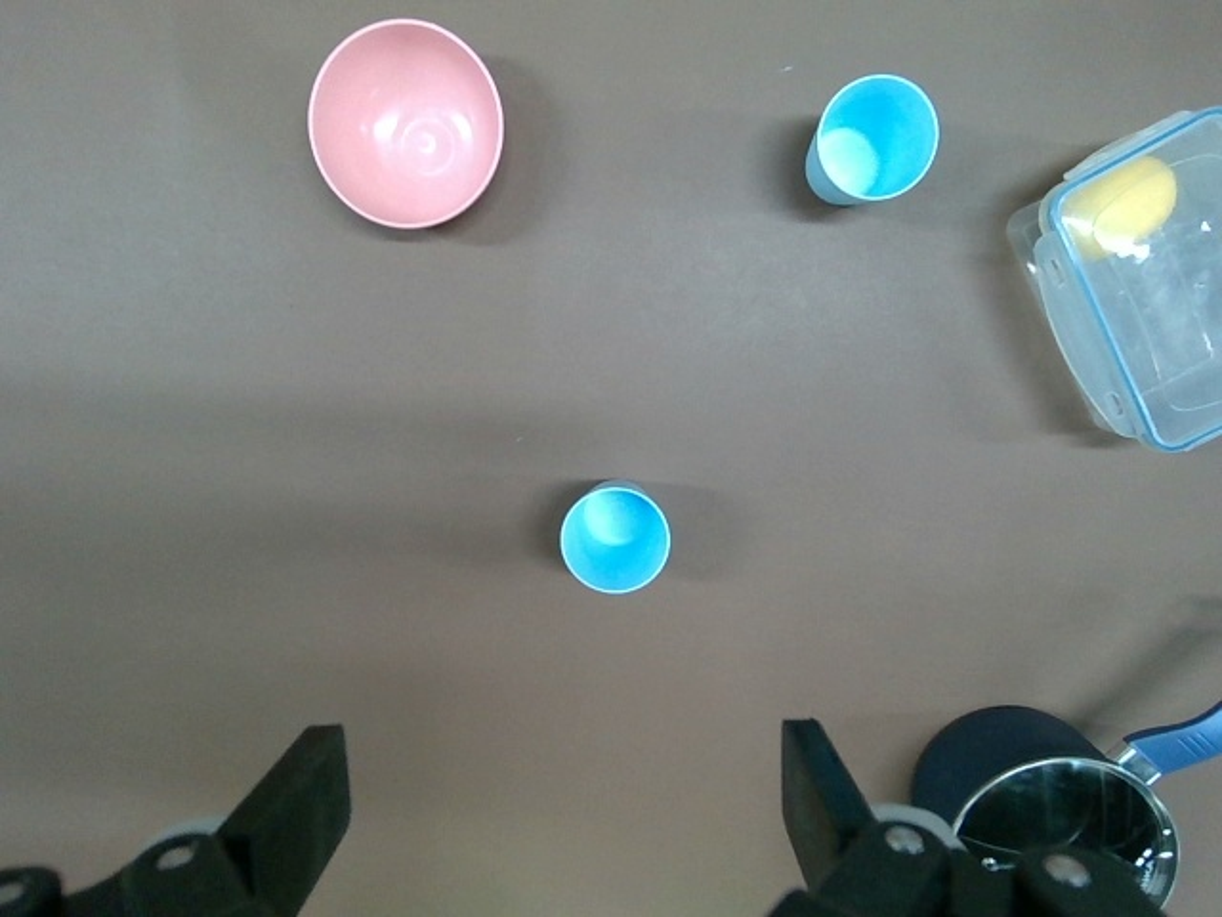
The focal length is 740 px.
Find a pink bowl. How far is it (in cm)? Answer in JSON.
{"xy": [405, 104], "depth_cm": 54.3}
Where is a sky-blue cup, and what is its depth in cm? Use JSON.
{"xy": [875, 138], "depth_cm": 53.6}
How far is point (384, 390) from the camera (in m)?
0.59
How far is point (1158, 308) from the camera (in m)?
0.51
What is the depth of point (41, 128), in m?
0.56
